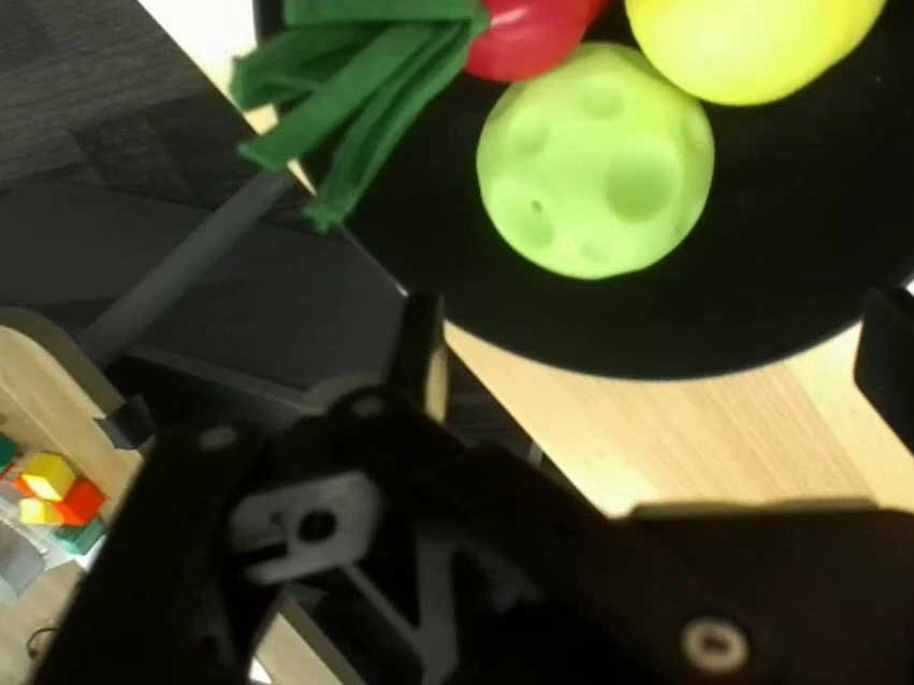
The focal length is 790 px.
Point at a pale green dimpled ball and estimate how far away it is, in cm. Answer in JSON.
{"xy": [597, 164], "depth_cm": 19.3}
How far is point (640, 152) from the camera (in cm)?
19.4
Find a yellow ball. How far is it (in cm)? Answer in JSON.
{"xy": [757, 4], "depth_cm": 16.7}
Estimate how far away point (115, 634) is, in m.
0.073
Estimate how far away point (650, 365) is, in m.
0.221
